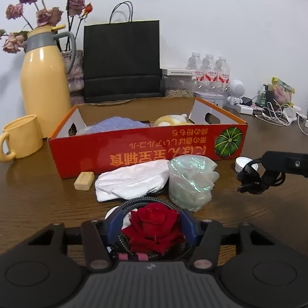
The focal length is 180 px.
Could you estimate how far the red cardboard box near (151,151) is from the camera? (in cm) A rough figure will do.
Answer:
27 cm.
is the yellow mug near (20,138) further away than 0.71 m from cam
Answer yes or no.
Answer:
No.
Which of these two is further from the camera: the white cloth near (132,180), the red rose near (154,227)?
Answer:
The white cloth.
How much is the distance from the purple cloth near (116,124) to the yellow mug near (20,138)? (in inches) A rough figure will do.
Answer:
9 in.
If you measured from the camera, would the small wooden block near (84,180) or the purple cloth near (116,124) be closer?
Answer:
The small wooden block.
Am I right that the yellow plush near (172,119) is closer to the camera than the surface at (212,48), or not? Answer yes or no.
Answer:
Yes.
